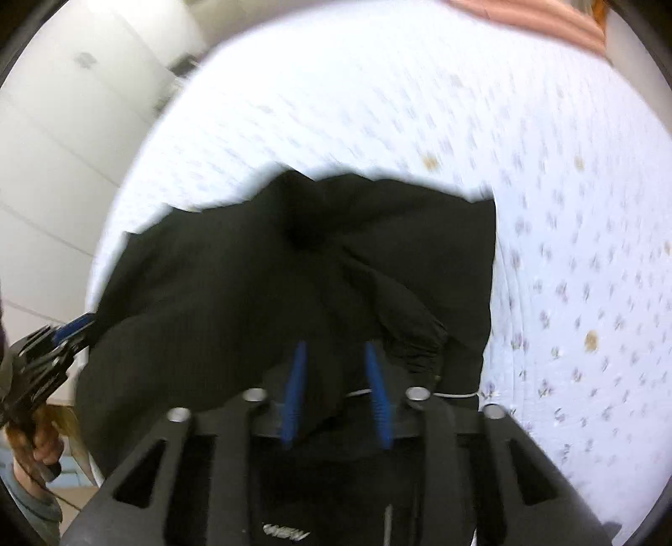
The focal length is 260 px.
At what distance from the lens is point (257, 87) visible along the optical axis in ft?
1.522

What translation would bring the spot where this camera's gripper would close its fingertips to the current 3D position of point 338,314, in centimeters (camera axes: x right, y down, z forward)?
(0.1, -1.0, 7.8)

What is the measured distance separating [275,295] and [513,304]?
0.220m

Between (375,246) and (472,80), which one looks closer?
(375,246)

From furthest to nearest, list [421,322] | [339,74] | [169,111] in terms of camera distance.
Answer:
[169,111] > [339,74] > [421,322]

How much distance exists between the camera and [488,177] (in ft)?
0.839

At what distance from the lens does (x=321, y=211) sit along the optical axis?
224mm

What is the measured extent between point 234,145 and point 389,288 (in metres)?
0.391

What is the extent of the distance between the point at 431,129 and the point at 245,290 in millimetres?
316

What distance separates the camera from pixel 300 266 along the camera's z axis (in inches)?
8.73

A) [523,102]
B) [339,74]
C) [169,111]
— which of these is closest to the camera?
[523,102]

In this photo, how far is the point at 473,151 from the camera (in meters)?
0.271

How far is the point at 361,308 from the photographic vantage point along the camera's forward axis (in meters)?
0.205

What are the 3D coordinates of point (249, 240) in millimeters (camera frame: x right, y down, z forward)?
(-69, -33, 196)

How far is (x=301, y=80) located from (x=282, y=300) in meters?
0.491

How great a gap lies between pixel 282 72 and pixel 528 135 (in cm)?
54.7

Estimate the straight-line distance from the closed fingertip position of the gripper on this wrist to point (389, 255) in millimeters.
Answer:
105

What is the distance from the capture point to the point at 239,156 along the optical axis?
378 mm

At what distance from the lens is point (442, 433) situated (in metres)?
0.061

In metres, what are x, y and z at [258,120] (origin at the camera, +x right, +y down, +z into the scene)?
(-0.144, -0.302, 0.402)

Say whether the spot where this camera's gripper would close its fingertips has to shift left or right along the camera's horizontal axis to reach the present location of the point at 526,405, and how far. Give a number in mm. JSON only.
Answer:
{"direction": "right", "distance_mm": 180}

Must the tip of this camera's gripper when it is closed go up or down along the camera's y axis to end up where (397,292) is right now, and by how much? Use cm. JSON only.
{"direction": "up", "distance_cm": 2.8}

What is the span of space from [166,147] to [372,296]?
65.9 cm

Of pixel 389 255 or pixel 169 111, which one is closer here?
pixel 389 255

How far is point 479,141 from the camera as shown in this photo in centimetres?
27.3

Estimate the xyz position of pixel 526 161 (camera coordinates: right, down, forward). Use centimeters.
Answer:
(25.2, -15.9, 24.7)

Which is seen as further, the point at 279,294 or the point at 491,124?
the point at 491,124
